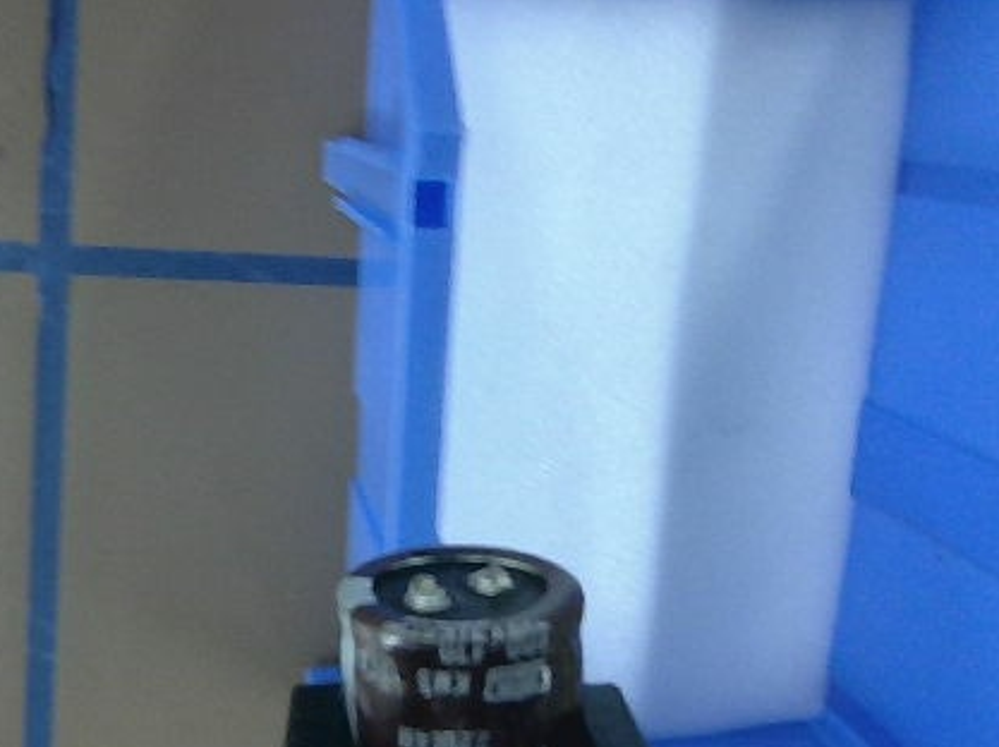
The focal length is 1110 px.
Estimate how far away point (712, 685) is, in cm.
41.6
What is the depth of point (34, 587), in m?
0.376
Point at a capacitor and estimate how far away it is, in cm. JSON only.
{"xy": [458, 635], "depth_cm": 12.6}
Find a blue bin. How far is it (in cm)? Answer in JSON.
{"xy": [959, 731], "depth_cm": 35.5}
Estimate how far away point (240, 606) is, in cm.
39.0
